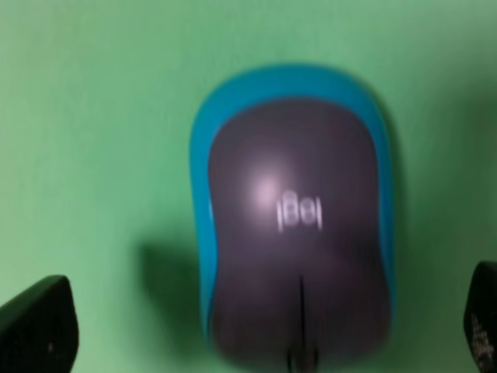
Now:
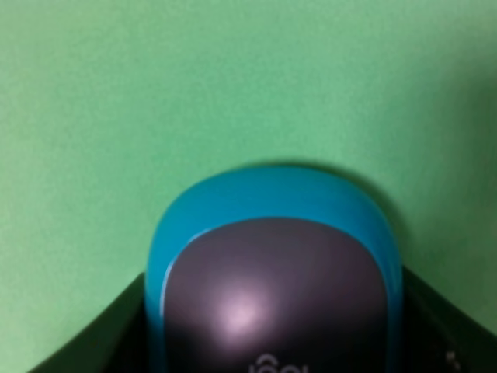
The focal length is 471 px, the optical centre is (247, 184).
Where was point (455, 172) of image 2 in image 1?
[452, 91]
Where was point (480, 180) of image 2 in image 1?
[471, 99]
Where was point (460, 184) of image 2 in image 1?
[455, 101]
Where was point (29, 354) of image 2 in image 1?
[93, 229]
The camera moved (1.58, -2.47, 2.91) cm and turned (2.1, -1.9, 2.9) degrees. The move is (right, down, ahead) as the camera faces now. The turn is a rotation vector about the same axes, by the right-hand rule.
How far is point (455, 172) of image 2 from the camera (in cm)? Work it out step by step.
Same point in image 1: (452, 91)
Lens distortion: small
Corrected for the turn = (452, 91) rotated by (-2.1, 1.9, -2.9) degrees = (465, 97)
Shift in y = 97 - 172 = -75 px
Pixels from centre = 97 - 184 = -87 px
Depth = (focal length * move down - pixels from centre * move ahead) / shift = (471 * (-2.47) - (-87) * 2.91) / (-75) = (-1163.37 - (-253.17)) / (-75) = -910.2 / (-75) = 12.1 cm
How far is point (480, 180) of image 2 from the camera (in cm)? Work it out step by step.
Same point in image 1: (471, 99)
Lens distortion: small
Corrected for the turn = (471, 99) rotated by (-2.1, 1.9, -2.9) degrees = (485, 104)
Shift in y = 104 - 180 = -76 px
Pixels from centre = 104 - 184 = -80 px
Depth = (focal length * move down - pixels from centre * move ahead) / shift = (471 * (-2.47) - (-80) * 2.91) / (-76) = (-1163.37 - (-232.8)) / (-76) = -930.57 / (-76) = 12.2 cm
